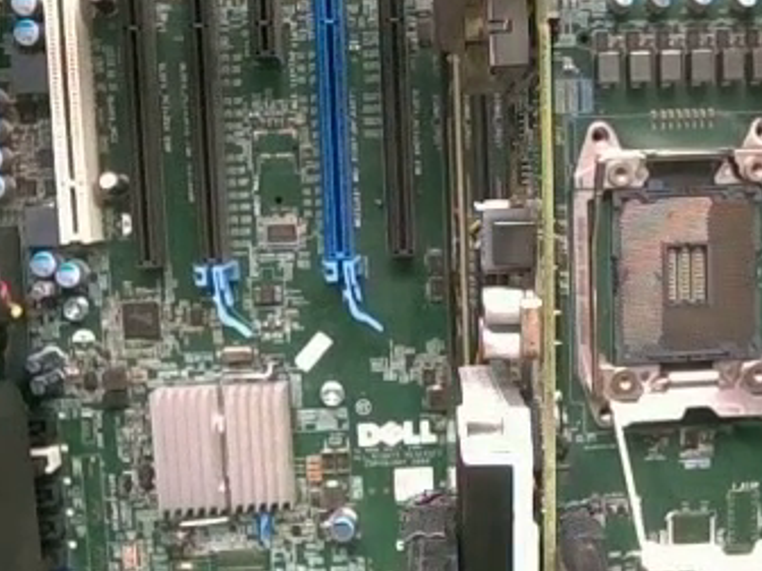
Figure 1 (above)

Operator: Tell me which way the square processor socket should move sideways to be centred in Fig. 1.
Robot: left
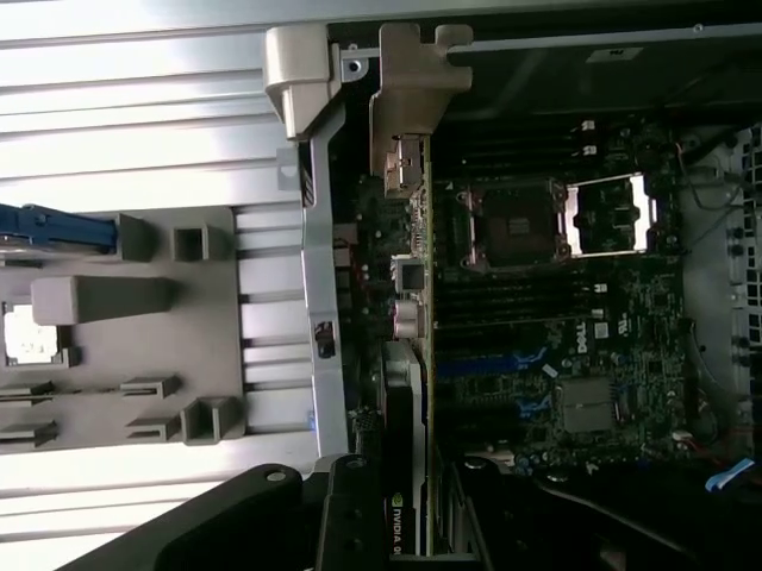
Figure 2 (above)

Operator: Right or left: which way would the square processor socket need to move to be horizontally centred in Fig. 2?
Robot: left
